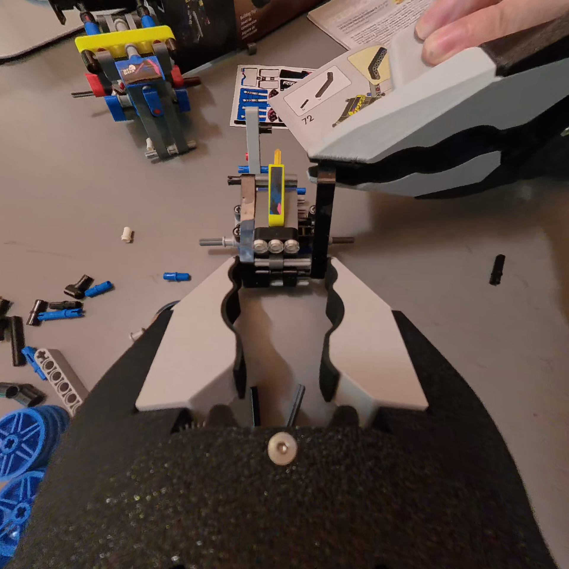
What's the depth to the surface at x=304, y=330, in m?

0.152 metres

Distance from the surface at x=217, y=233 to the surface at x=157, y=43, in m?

0.118 metres

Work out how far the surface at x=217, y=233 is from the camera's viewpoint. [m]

0.173 metres

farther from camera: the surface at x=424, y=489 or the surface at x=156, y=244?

The surface at x=156, y=244

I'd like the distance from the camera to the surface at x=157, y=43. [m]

0.146 metres

